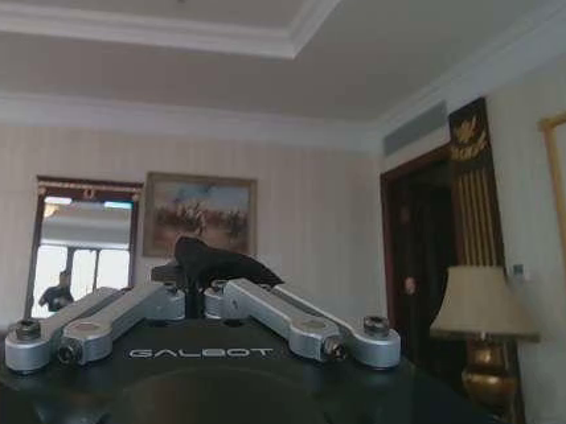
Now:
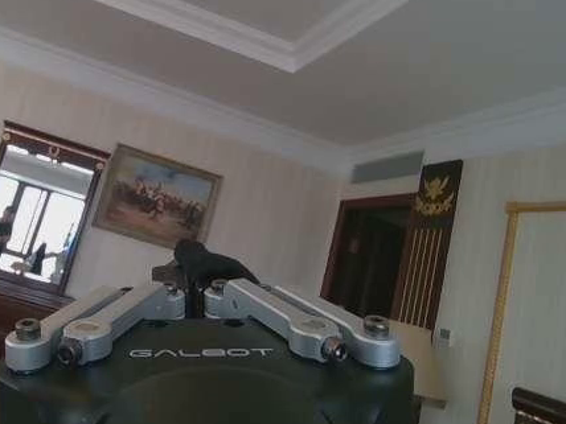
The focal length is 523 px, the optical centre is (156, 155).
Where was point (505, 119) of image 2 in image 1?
[513, 44]
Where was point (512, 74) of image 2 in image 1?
out of view
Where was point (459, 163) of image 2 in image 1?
[481, 100]
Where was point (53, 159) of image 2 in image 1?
[90, 202]
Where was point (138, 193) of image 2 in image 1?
[179, 215]
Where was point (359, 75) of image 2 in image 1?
[357, 42]
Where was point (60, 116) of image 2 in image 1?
[88, 160]
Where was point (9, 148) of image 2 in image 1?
[47, 201]
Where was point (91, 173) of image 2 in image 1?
[130, 206]
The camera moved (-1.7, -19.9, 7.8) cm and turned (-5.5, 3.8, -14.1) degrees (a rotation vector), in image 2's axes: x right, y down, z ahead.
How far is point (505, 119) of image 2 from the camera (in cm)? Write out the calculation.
In image 1: (513, 44)
Lens distortion: small
With the camera's turn undone = (513, 44) rotated by (5.5, -3.8, 14.1) degrees = (491, 82)
Disparity in y = 82 − 119 = -37 px
Pixels from centre = 82 − 155 = -73 px
Depth = (focal length × move down − pixels from centre × move ahead) / disparity = (523 × (-19.9) − (-73) × 7.8) / (-37) = (-10407.7 − (-569.4)) / (-37) = -9838.3 / (-37) = 265.9 cm
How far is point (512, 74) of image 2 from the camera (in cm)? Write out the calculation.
In image 1: out of view, so can't triangulate
Depth by eye ≈ 233.2 cm
